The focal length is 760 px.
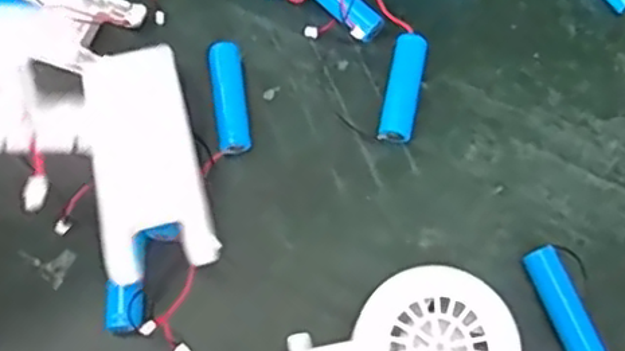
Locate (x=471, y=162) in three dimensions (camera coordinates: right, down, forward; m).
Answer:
(0.073, -0.006, 0.343)

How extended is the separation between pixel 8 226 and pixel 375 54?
18.1cm

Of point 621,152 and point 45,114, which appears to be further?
point 621,152

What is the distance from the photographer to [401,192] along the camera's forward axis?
0.34 meters

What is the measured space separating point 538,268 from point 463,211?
0.04 meters

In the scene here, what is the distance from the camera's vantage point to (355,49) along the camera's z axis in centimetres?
36.1

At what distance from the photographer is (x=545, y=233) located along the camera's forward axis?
332mm

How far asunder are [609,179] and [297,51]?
15.6cm

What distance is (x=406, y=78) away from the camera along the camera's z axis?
0.35 metres

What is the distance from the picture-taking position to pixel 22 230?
0.33 metres

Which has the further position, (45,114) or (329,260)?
(329,260)

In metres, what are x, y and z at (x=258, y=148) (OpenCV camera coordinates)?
(-0.024, -0.013, 0.346)

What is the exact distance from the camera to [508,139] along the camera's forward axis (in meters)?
0.35

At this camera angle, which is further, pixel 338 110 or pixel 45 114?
pixel 338 110

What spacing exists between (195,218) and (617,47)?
0.22 metres

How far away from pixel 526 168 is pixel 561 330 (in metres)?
0.07

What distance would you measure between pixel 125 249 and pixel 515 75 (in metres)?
0.19

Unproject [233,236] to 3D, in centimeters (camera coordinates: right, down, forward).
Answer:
(-3.4, 2.6, 33.6)

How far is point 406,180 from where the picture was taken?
340mm

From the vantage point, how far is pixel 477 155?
0.34 m

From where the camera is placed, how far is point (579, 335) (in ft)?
1.00
